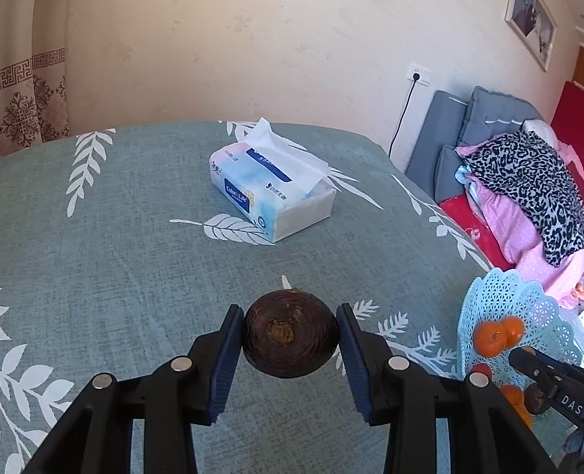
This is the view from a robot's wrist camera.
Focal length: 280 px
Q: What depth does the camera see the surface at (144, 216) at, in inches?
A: 10.5 in
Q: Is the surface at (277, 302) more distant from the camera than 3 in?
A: yes
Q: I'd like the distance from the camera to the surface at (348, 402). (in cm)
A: 18.0 cm
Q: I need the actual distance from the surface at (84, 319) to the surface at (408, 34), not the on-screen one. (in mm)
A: 1491 mm
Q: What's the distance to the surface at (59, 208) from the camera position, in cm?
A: 23.9 cm
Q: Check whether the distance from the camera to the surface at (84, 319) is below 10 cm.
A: no
